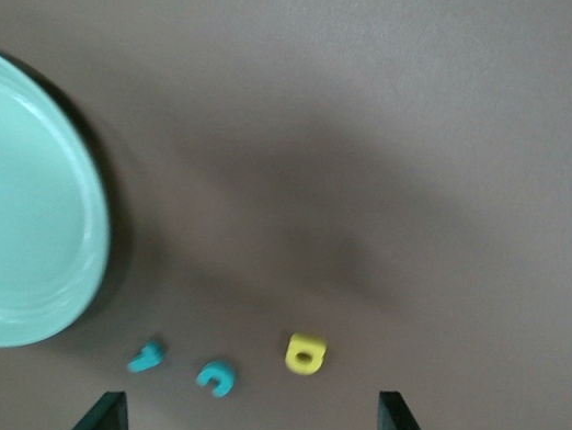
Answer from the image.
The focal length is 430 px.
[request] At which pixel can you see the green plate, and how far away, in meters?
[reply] <3, 191>, 0.274 m
